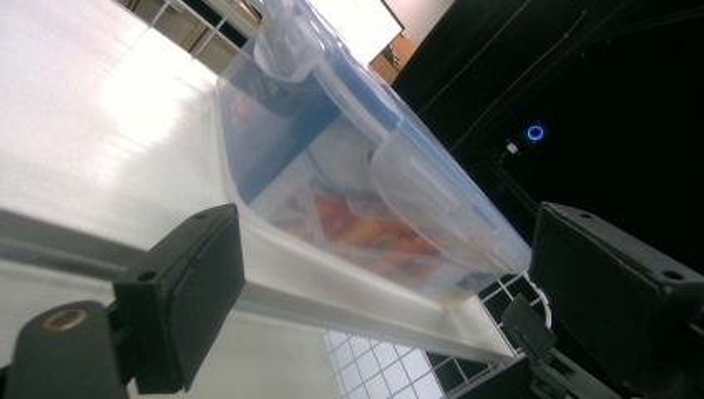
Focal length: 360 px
how far behind the point at (x=384, y=233), depth-wise, is the point at (x=664, y=168), in centimeters? Use a full sentence.
=> The front-to-back separation from the point at (x=384, y=233) back to the point at (x=664, y=168) is 107 centimeters.
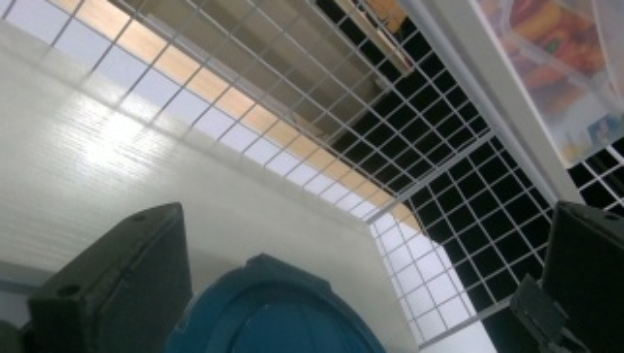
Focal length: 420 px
how far behind the point at (x=117, y=326), depth-wise, is the point at (x=535, y=57), in centimeters? Use a full sentence.
=> The front-to-back separation from the point at (x=117, y=326) back to the point at (x=535, y=57) is 12 centimeters.
